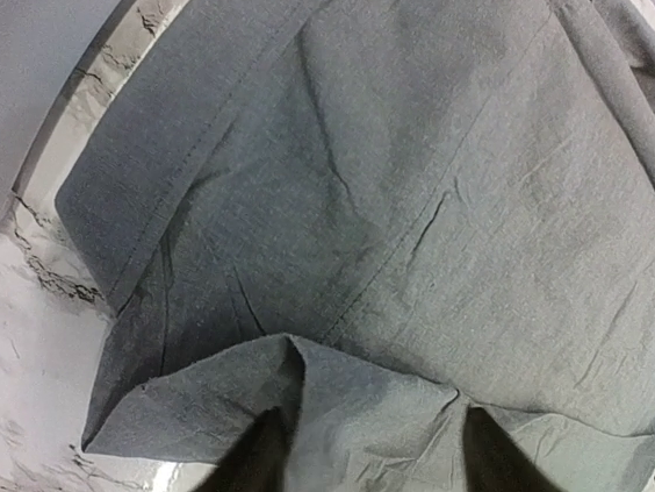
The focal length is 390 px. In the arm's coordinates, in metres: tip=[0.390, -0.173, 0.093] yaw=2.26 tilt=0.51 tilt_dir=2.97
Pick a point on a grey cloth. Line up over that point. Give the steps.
Grey cloth: at (382, 197)
Going straight down, the gripper lands at: (313, 343)
Gap right in the image: about 0.041 m
Gap up in the image: about 0.056 m
Image right, in the arm's axes = (cos(yaw), sin(yaw)) = (cos(2.26), sin(2.26)) = (-0.636, 0.772)
Image up, in the arm's axes = (-sin(yaw), cos(yaw)) = (-0.772, -0.636)
Move = gap right * image right + gap up * image up = 0.041 * (-0.636, 0.772) + 0.056 * (-0.772, -0.636) = (-0.069, -0.004) m
Target = tip + move = (0.390, -0.173) + (-0.069, -0.004) = (0.321, -0.177) m
Distance to move = sqrt((-0.069)^2 + (-0.004)^2) = 0.069 m
Lined up to begin with (within 0.02 m)? 0.069 >= 0.02, so no
